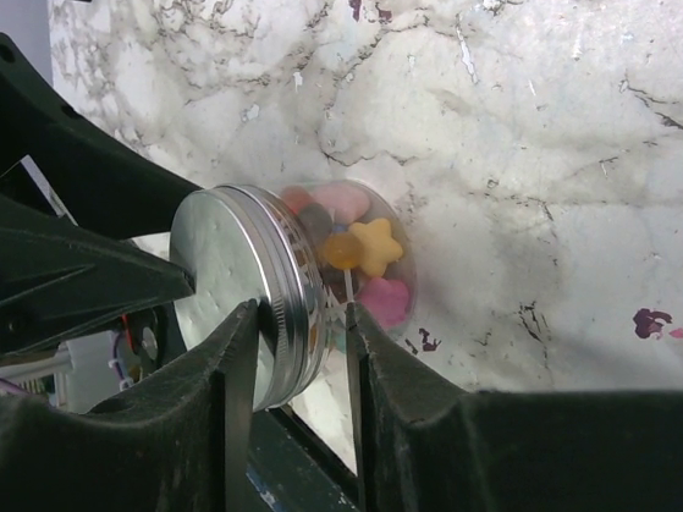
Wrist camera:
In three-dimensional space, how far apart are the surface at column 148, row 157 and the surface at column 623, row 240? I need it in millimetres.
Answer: 341
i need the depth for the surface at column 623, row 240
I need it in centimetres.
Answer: 13.3
